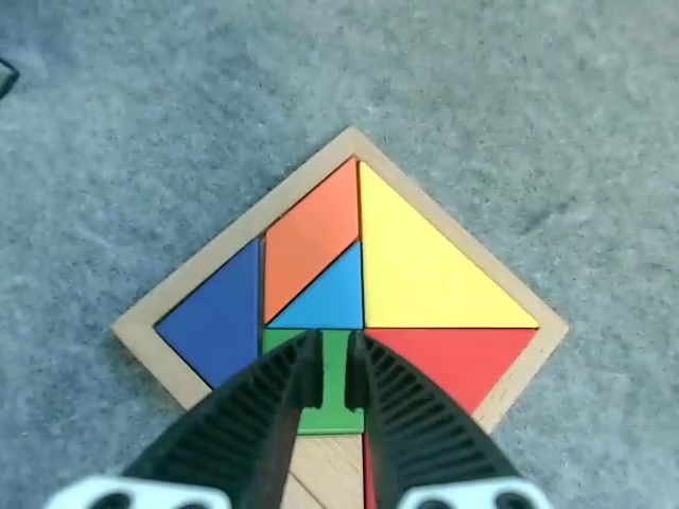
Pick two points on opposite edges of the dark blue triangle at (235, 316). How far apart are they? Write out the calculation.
True size ≈ 2.9 cm
Edge pixels: (205, 282), (258, 342)
Apparent size = √((258 − 205)² + (342 − 282)²) = 80 px
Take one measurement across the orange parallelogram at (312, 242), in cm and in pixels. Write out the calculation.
True size ≈ 2.6 cm
Edge pixels: (285, 213), (331, 262)
Apparent size = √((331 − 285)² + (262 − 213)²) = 67 px
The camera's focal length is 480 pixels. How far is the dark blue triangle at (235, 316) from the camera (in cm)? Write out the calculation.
Distance = focal length × true size / apparent size = 480 × 2.9 / 80 = 17.4 cm
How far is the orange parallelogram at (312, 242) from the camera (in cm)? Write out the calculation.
Distance = focal length × true size / apparent size = 480 × 2.6 / 67 = 18.6 cm
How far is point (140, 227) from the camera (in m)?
0.182
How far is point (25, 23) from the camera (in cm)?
20.1
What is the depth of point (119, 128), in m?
0.193
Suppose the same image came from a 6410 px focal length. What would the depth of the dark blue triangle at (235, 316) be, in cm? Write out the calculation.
Distance = focal length × true size / apparent size = 6410 × 2.9 / 80 = 232.4 cm
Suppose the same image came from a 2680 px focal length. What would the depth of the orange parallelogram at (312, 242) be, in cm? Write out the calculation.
Distance = focal length × true size / apparent size = 2680 × 2.6 / 67 = 104.0 cm
